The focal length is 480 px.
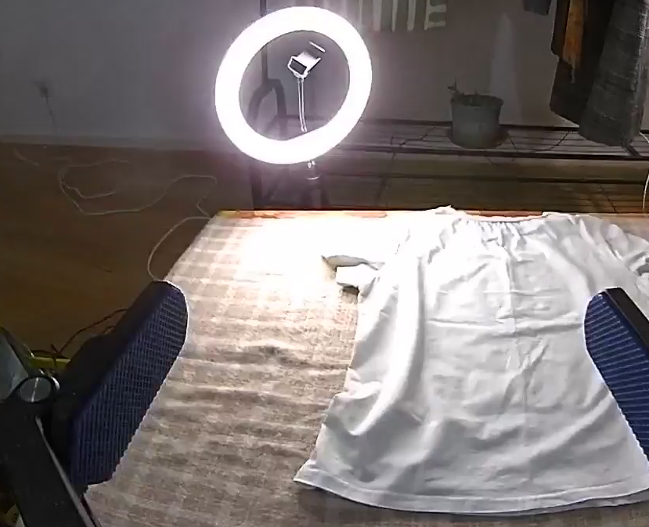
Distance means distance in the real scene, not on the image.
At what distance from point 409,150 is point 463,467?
101.2 cm

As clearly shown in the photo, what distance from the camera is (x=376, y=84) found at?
5.471 ft

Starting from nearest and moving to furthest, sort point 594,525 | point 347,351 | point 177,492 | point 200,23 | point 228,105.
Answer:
1. point 594,525
2. point 177,492
3. point 347,351
4. point 228,105
5. point 200,23

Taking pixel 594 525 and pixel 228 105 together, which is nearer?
pixel 594 525

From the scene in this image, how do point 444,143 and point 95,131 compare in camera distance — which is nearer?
point 444,143

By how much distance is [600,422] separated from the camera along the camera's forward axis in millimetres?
418

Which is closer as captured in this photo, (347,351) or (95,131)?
(347,351)

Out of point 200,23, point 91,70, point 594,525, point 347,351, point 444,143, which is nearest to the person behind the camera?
point 594,525

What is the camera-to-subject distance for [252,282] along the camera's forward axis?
69.2cm

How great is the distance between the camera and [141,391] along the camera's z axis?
0.098m

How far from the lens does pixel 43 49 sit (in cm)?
180.7

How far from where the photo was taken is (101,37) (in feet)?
5.663

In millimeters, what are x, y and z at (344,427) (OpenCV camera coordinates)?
(16, 162, 456)

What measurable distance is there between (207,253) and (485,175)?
3.843 ft

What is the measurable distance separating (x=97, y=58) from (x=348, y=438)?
1.954 m

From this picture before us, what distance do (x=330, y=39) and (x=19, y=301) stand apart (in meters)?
1.081

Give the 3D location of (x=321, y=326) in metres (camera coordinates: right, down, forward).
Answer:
(-0.005, 0.080, 0.602)

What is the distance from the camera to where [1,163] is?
1911mm

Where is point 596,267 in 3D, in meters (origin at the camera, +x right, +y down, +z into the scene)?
(0.394, 0.022, 0.629)

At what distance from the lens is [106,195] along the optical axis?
5.388ft

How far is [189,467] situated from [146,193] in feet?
4.550

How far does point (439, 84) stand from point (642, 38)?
860 millimetres

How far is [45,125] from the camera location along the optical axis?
2.024 m
